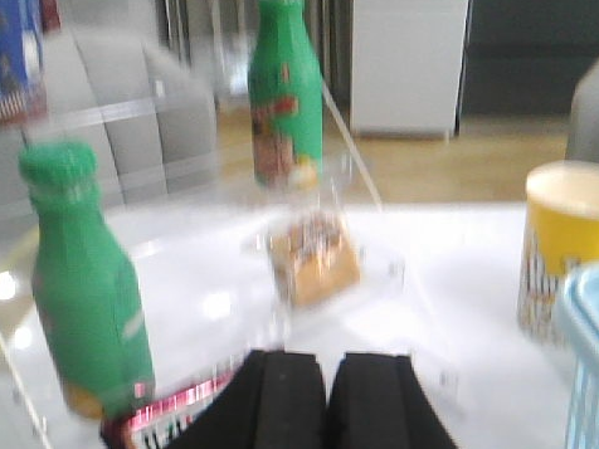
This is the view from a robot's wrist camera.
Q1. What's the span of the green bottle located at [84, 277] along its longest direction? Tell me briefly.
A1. About 19.1 cm, I think.

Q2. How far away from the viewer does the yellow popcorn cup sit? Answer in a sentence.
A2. The depth is 58.0 cm.

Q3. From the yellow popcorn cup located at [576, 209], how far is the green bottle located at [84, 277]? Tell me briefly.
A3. Close to 43.3 cm.

